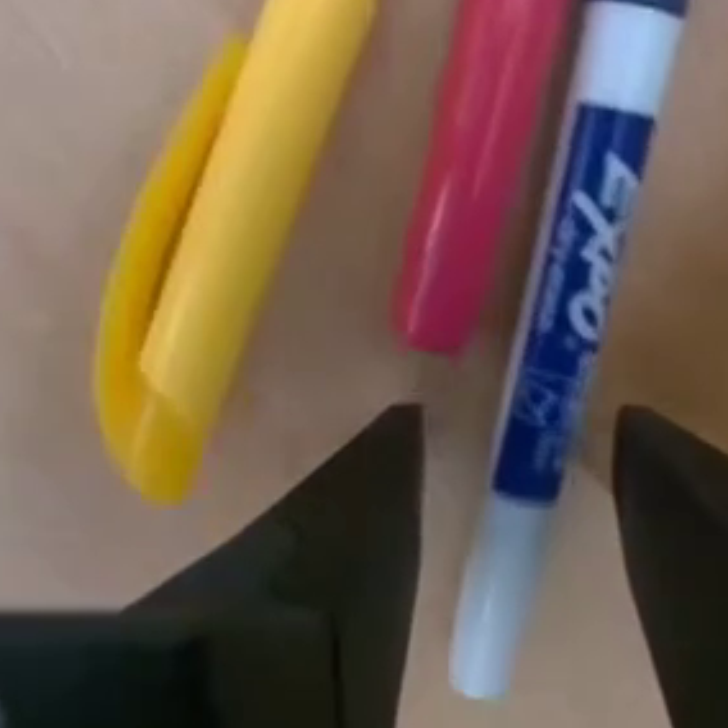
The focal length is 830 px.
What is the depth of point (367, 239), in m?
0.105
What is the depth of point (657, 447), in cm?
9.3
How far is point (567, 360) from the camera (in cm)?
9.8
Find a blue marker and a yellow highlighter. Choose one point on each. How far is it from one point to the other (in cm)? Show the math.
Blue marker: at (508, 578), depth ≈ 10.6 cm
Yellow highlighter: at (219, 203), depth ≈ 9.3 cm
Difference in the image plane ≈ 5.7 cm
Depth difference = 10.6 - 9.3 = 1.3 cm
Distance = √(difference in the image plane² + depth difference²) = √(5.7² + 1.3²) = 5.8 cm
